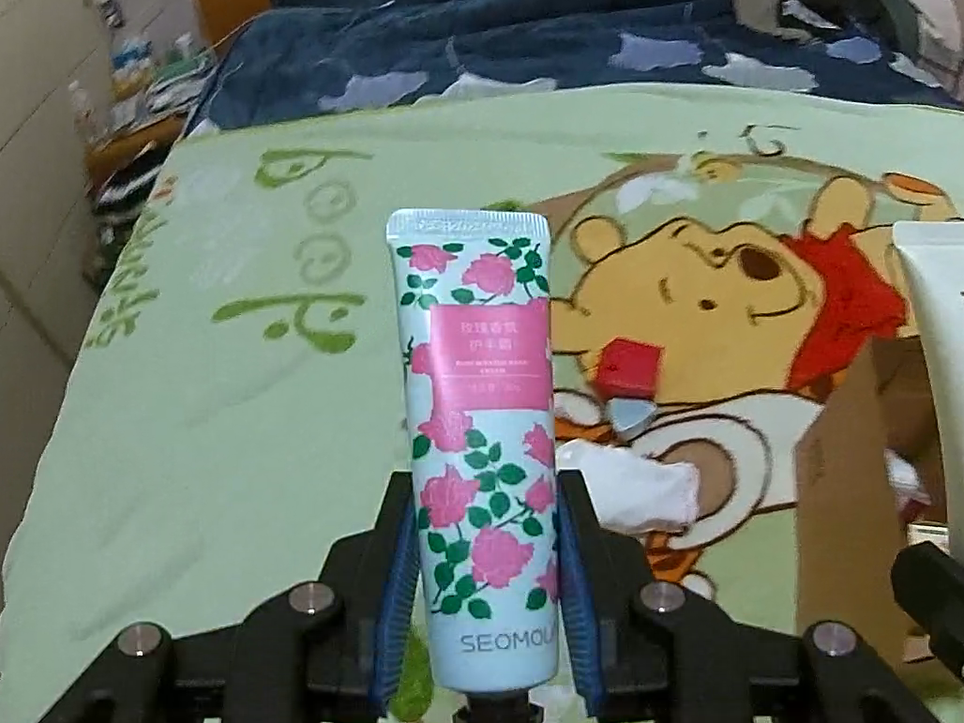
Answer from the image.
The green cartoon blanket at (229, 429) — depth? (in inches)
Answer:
about 21.4 in
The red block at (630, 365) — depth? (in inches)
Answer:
about 20.5 in
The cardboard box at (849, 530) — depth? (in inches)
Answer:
about 13.1 in
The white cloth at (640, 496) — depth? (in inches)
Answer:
about 17.1 in
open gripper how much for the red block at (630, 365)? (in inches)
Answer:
about 2.3 in
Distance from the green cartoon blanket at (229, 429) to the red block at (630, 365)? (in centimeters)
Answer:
about 40.0 cm
